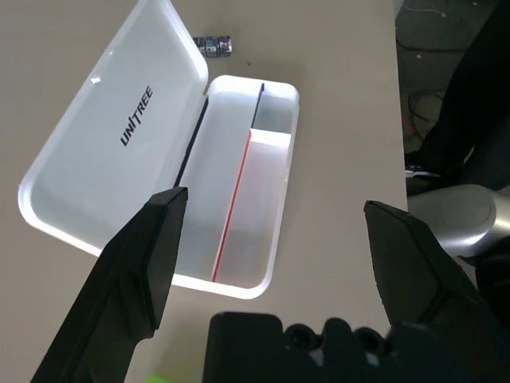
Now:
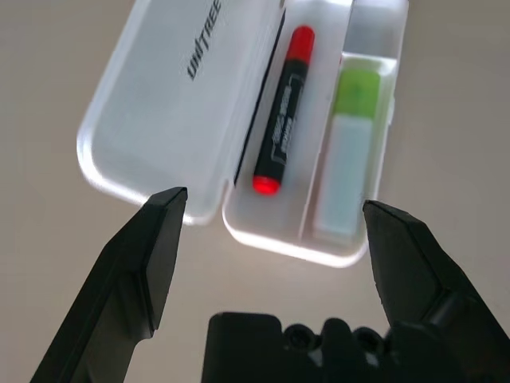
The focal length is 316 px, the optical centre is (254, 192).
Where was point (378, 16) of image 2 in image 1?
[279, 104]
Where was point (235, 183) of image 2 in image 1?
hidden
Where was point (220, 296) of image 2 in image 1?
hidden
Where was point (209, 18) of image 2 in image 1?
[141, 102]
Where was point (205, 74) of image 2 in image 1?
[137, 143]
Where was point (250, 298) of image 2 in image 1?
[169, 331]
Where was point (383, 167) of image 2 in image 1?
[282, 217]
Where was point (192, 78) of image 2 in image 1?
[125, 145]
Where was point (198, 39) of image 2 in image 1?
[131, 117]
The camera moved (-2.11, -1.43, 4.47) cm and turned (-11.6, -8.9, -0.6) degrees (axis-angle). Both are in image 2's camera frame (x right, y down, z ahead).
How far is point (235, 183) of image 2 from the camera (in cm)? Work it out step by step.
In image 1: hidden, so can't triangulate
Depth ≈ 19.8 cm
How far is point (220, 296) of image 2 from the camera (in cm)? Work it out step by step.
In image 1: hidden, so can't triangulate
Depth ≈ 18.7 cm
